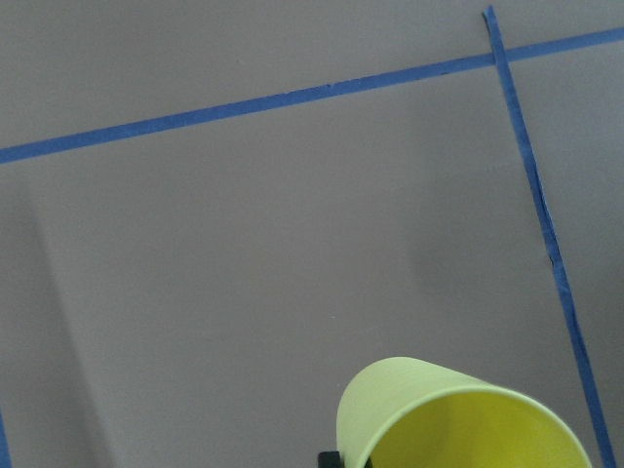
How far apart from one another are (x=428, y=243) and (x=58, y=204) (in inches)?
10.13

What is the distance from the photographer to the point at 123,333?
30.1 centimetres

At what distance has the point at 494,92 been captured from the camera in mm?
343

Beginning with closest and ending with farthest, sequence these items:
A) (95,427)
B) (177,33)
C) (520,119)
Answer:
(95,427), (177,33), (520,119)

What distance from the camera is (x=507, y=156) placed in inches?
13.38

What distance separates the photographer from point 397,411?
155 millimetres

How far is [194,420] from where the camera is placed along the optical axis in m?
0.301

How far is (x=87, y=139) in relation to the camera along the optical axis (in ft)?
1.017

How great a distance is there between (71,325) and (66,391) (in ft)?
0.140

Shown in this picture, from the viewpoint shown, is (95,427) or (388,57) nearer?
(95,427)

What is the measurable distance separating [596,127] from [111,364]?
39.3 centimetres

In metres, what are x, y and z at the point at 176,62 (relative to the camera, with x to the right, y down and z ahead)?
(-0.096, -0.123, 0.321)

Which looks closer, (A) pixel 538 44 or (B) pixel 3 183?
(B) pixel 3 183

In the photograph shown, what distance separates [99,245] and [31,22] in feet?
0.535

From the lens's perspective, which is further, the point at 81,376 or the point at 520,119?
the point at 520,119

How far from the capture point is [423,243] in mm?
328

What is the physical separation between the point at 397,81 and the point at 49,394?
322mm

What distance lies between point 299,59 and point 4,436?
32.1cm

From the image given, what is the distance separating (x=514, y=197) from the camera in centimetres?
33.8

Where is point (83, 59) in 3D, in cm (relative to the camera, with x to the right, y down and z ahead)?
(-15.9, -12.3, 31.4)

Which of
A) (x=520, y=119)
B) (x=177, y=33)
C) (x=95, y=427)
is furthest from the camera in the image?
(x=520, y=119)

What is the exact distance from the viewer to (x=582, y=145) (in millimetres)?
347

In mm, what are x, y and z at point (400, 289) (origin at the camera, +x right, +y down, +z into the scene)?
(62, 37, 323)
